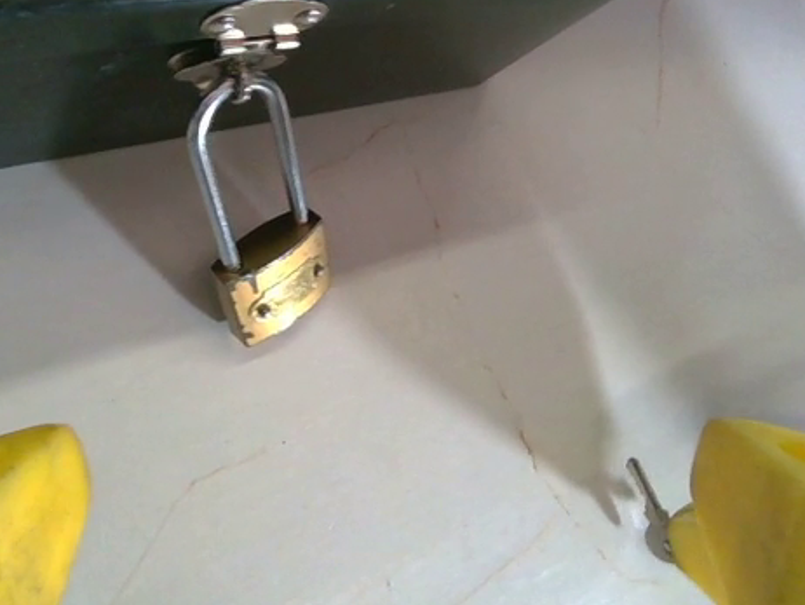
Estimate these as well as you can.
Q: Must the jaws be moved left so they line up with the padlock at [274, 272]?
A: yes
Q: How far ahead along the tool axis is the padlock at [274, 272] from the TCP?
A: 7.3 cm.
